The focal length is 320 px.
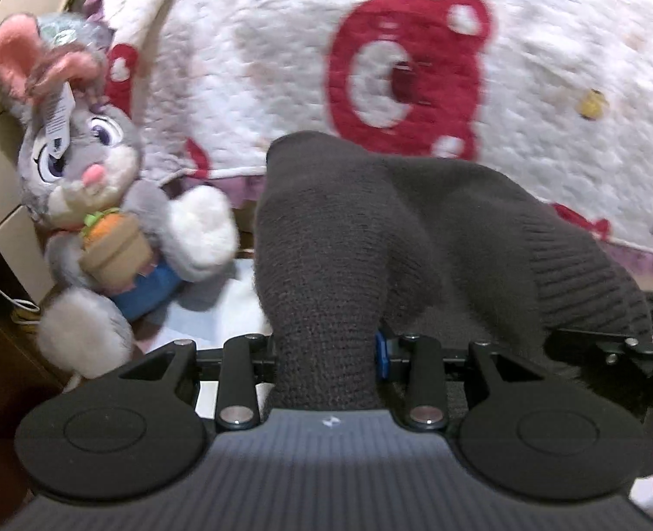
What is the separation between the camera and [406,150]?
0.390 m

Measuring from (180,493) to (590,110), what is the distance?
48.0cm

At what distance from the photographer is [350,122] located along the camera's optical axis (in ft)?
1.282

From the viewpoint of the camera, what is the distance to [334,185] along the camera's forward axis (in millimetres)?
159

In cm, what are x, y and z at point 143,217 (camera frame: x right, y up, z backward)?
(-22.6, 5.5, -35.0)

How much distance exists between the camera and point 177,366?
0.078m

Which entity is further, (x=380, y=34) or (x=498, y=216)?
(x=380, y=34)

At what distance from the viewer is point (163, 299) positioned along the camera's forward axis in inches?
17.62

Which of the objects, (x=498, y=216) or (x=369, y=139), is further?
(x=369, y=139)

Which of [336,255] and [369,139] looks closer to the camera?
[336,255]

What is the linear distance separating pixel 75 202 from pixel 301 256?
0.327 metres

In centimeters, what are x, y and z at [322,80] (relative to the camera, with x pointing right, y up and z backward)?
(-0.5, 23.3, -36.3)

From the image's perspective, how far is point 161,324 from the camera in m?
0.437

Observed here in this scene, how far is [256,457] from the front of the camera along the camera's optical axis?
0.052m

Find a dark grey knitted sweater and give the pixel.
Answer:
[412,246]

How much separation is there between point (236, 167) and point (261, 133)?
0.200 feet

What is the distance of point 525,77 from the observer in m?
0.279

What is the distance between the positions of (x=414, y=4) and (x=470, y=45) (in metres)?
0.082
